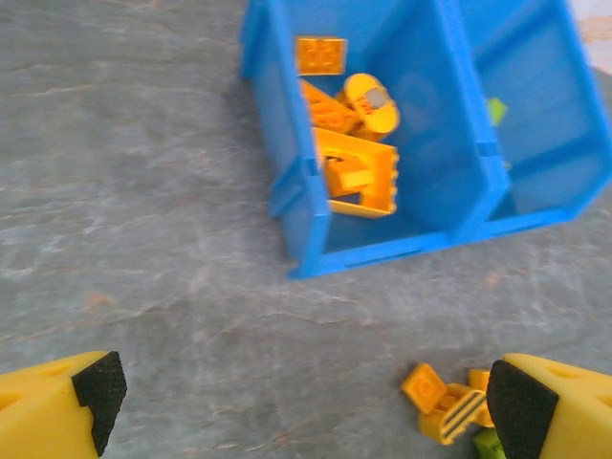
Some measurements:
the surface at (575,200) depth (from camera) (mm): 370
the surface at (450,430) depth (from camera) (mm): 321
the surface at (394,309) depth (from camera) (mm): 360
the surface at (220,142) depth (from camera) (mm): 338
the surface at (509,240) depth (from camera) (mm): 422
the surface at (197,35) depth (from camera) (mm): 351
